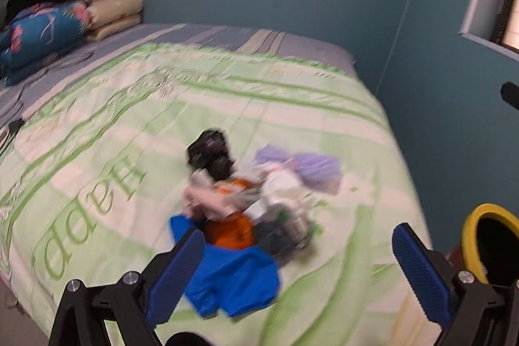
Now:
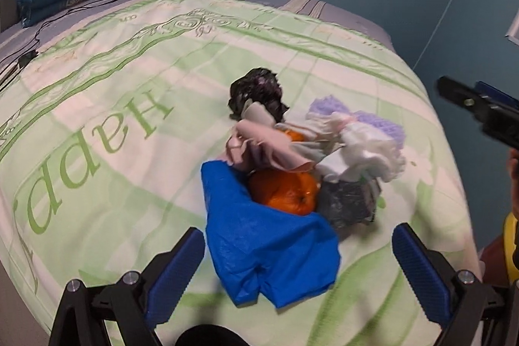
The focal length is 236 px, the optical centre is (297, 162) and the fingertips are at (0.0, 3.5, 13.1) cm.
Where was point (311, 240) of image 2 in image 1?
[250, 267]
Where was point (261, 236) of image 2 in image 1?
[211, 267]
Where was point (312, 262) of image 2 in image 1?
[255, 283]
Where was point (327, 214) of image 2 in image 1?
[263, 246]
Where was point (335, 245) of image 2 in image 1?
[274, 268]
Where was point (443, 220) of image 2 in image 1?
[383, 236]
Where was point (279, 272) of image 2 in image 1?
[228, 292]
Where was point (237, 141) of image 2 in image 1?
[188, 201]
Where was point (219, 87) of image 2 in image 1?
[182, 148]
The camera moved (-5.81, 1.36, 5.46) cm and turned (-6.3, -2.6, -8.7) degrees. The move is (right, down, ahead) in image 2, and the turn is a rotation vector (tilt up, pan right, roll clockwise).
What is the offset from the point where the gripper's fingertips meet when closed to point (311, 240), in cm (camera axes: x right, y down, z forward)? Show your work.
In image 1: (250, 267)
Lens distortion: too large to triangulate
Estimated depth ≈ 16.0 cm
Right of the camera ≈ 1.0 cm
Down from the camera ≈ 5.5 cm
Offset = (right, down, depth) − fingertips = (1.0, 5.5, 16.0) − (0.0, 3.5, 13.1) = (1.0, 2.0, 2.9) cm
Between the fingers? no
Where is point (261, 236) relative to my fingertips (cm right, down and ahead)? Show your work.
In image 1: (211, 267)
Lens distortion: too large to triangulate
Estimated depth ≈ 14.3 cm
Right of the camera ≈ -2.3 cm
Down from the camera ≈ 4.7 cm
Offset = (right, down, depth) − fingertips = (-2.3, 4.7, 14.3) − (0.0, 3.5, 13.1) = (-2.3, 1.2, 1.2) cm
Between the fingers? maybe
